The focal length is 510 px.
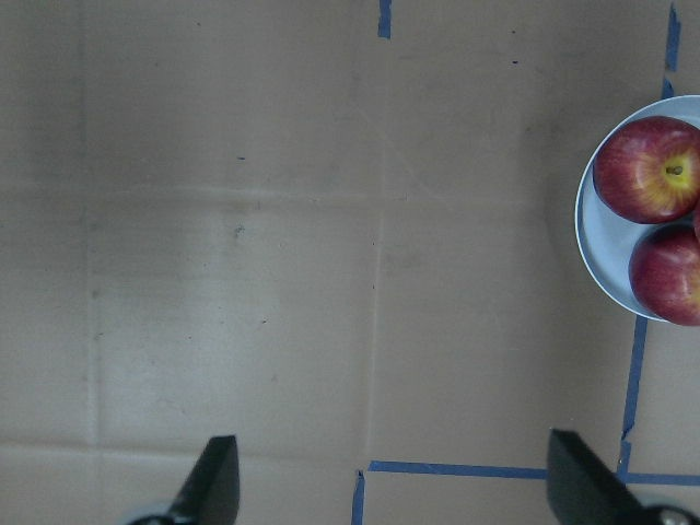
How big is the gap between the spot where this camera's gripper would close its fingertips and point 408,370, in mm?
290

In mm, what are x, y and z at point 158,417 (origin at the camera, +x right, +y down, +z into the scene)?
(-178, 142, 452)

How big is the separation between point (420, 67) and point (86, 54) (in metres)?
0.28

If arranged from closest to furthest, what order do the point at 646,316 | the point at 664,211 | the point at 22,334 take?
the point at 664,211, the point at 646,316, the point at 22,334

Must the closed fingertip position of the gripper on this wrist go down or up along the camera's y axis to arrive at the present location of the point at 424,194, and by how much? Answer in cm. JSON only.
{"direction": "up", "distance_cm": 11.5}

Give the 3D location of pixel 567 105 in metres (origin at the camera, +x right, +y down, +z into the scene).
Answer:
(0.174, -0.127, 0.417)

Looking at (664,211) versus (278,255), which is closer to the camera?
(664,211)

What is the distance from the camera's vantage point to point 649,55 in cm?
41.2

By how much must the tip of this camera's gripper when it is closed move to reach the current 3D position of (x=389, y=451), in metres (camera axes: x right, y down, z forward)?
(0.019, 0.112, 0.294)

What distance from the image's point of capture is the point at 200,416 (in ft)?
1.48

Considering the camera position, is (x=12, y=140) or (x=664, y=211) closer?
(x=664, y=211)

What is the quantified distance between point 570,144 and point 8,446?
56.4 centimetres

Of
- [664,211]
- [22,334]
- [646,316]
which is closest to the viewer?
[664,211]

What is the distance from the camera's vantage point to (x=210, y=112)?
42.2 cm

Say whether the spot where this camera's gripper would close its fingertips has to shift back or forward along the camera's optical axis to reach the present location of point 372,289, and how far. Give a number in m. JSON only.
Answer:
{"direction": "forward", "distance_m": 0.277}

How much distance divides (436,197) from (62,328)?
13.60 inches

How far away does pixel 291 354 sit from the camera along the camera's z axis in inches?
17.49

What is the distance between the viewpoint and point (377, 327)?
441 millimetres

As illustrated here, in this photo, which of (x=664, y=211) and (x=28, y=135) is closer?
(x=664, y=211)

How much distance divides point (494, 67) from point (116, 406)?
43.9cm

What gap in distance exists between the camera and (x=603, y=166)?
1.245 feet

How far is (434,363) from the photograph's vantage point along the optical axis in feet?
1.46

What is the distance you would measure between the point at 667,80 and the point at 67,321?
1.801 feet

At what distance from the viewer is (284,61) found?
1.366 ft

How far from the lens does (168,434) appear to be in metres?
0.45

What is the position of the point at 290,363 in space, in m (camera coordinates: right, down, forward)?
(-0.058, 0.092, 0.445)

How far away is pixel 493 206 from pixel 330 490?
29.2 centimetres
